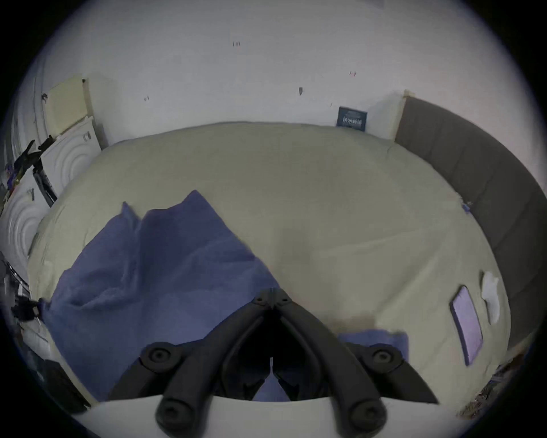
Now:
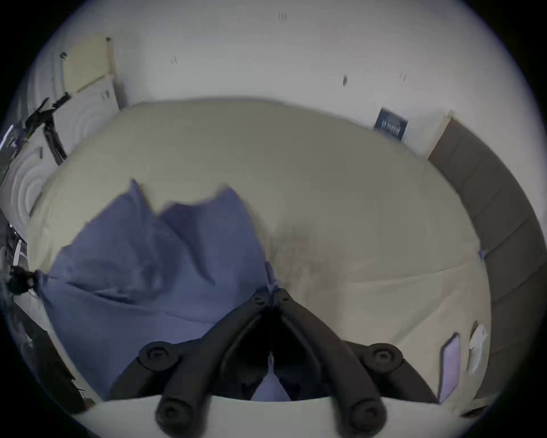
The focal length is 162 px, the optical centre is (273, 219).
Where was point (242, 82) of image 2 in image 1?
[204, 109]
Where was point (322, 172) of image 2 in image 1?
[283, 176]
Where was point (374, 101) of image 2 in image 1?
[331, 102]
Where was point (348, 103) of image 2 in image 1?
[307, 107]
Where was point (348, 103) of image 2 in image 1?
[306, 108]
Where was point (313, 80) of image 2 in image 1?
[269, 93]
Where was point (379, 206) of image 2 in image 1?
[345, 194]
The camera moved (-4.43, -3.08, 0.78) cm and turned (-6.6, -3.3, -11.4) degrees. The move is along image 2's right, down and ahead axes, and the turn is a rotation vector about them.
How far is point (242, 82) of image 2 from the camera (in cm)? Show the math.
Same point in image 1: (204, 109)
Lens distortion: too large to triangulate
Estimated depth ≈ 66.7 cm
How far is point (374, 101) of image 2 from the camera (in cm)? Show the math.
Same point in image 1: (331, 102)
Lens distortion: too large to triangulate
Estimated depth ≈ 57.2 cm
